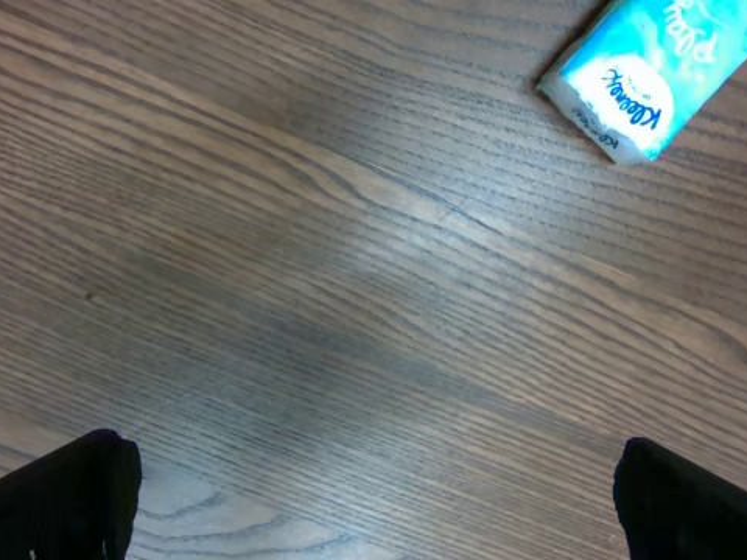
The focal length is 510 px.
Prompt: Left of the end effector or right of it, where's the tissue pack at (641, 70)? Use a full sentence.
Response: To grasp the tissue pack at (641, 70), the jaws have to slide right.

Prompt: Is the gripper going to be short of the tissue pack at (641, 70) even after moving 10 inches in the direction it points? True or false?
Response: False

